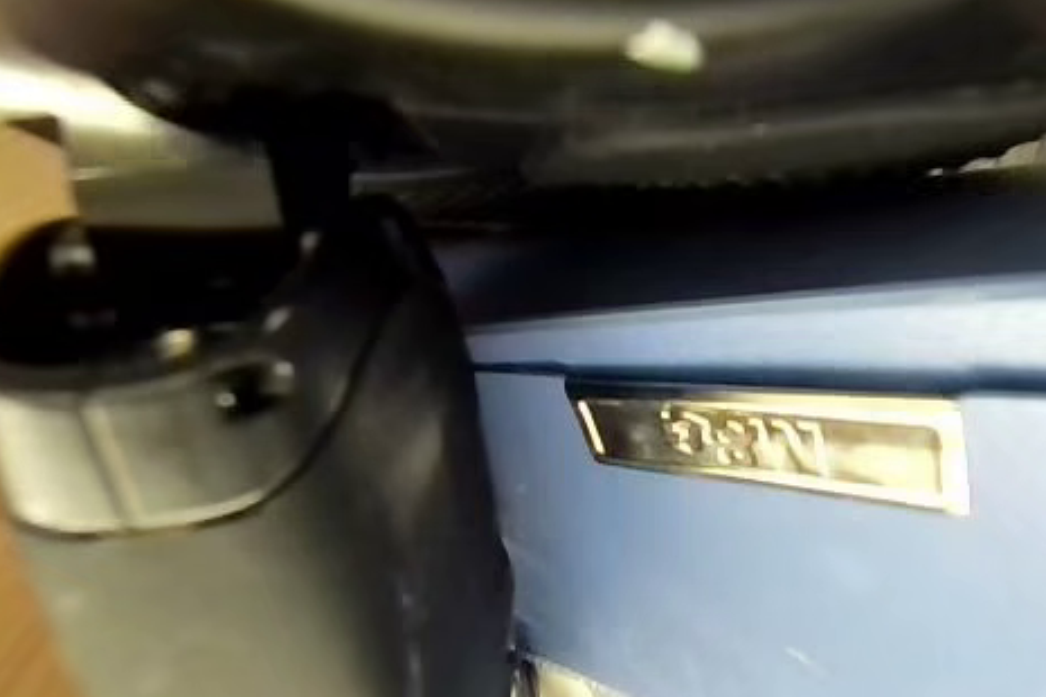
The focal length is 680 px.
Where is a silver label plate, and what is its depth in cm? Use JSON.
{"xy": [878, 448], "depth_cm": 6.2}
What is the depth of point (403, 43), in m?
0.05
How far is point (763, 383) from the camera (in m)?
0.07
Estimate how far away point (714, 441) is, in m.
0.07
